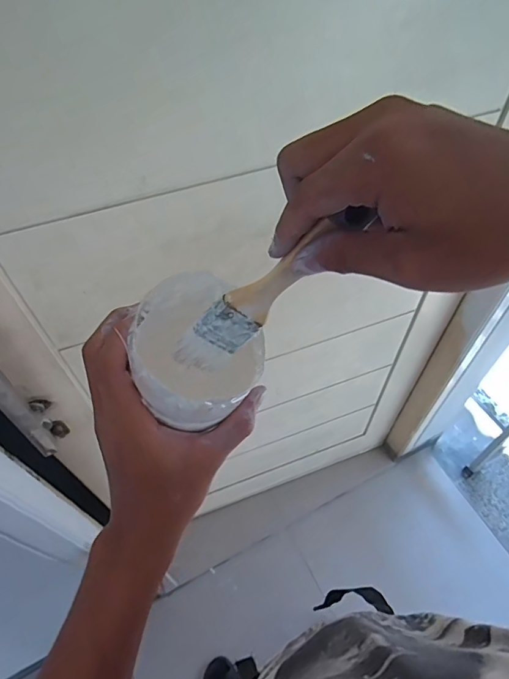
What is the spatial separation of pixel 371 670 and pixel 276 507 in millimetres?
1282

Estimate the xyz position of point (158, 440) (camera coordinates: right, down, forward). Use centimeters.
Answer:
(-6.1, 6.4, 28.7)

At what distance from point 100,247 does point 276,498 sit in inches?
48.06

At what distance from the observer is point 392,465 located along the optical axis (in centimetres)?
163.8

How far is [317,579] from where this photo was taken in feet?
4.820

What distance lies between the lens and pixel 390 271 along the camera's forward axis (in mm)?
199

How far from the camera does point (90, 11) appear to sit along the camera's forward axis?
0.420 metres

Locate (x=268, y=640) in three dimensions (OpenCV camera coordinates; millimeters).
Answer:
(43, 936, 1409)

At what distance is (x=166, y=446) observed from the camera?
0.291 meters

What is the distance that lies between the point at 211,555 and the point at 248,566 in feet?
0.424

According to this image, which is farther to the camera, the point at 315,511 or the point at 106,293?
the point at 315,511

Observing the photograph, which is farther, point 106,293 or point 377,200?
point 106,293

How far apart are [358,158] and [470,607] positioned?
1.720 meters

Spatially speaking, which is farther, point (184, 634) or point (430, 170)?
point (184, 634)

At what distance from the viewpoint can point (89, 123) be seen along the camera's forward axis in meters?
0.463

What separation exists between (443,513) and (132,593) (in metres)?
1.557

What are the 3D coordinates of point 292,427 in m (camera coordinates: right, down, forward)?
(0.104, 0.244, 1.250)

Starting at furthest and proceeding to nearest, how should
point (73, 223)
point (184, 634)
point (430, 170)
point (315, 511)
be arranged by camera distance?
point (315, 511), point (184, 634), point (73, 223), point (430, 170)

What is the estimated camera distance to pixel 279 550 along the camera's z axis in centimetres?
151.4

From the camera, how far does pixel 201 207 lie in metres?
0.571

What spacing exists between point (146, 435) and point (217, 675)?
1397 mm

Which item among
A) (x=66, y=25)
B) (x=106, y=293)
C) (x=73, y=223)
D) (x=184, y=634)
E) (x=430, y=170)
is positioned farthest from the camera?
(x=184, y=634)

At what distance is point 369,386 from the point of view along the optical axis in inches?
48.71
